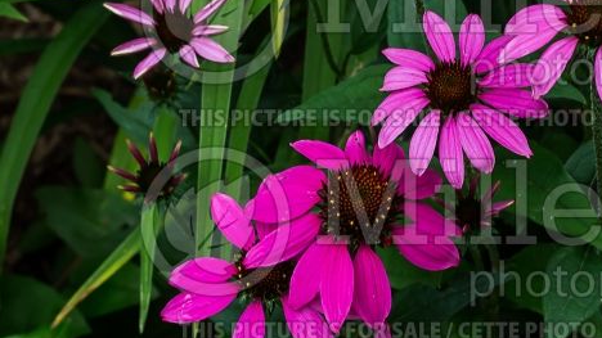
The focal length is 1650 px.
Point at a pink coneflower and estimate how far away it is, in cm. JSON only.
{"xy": [354, 225], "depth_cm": 73.9}
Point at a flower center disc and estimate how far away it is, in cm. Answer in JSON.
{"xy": [358, 203], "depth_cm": 73.6}
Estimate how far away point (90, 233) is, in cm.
109.3
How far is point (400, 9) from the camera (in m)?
0.81
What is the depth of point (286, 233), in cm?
71.9
